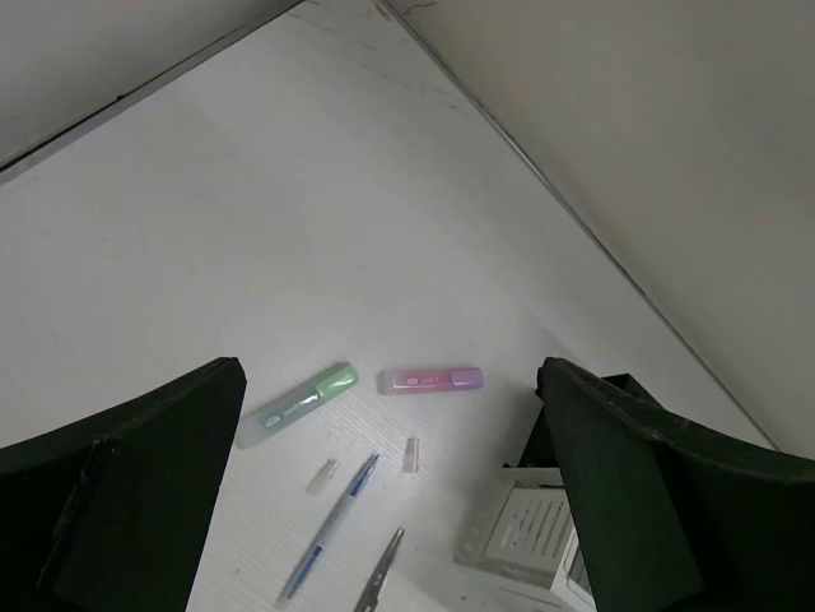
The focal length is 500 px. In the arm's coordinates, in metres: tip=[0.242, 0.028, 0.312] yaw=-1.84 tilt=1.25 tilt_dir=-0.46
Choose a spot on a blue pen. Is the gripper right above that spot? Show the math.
Blue pen: at (307, 564)
Where the gripper would land: (220, 435)
Error right in the picture ≈ 0.079 m
Error up in the picture ≈ -0.103 m
Picture right, in the arm's axes = (cos(yaw), sin(yaw)) = (cos(-1.84), sin(-1.84)) = (-0.266, -0.964)
Picture up, in the arm's axes = (-sin(yaw), cos(yaw)) = (0.964, -0.266)
Move = error right * picture right + error up * picture up = 0.079 * (-0.266, -0.964) + (-0.103) * (0.964, -0.266) = (-0.120, -0.049) m
Target = tip + move = (0.242, 0.028) + (-0.120, -0.049) = (0.122, -0.021) m
Length of the move = sqrt((-0.120)^2 + (-0.049)^2) = 0.130 m
Lined up (within 0.02 m)? 0.130 >= 0.02, so no
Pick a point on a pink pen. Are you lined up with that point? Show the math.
Pink pen: at (451, 379)
Where the gripper would land: (220, 435)
Error right in the picture ≈ 0.219 m
Error up in the picture ≈ 0.063 m
Picture right, in the arm's axes = (cos(yaw), sin(yaw)) = (cos(-1.84), sin(-1.84)) = (-0.266, -0.964)
Picture up, in the arm's axes = (-sin(yaw), cos(yaw)) = (0.964, -0.266)
Move = error right * picture right + error up * picture up = 0.219 * (-0.266, -0.964) + 0.063 * (0.964, -0.266) = (0.002, -0.228) m
Target = tip + move = (0.242, 0.028) + (0.002, -0.228) = (0.244, -0.200) m
Length of the move = sqrt(0.002^2 + (-0.228)^2) = 0.228 m
Lined up (within 0.02 m)? 0.228 >= 0.02, so no
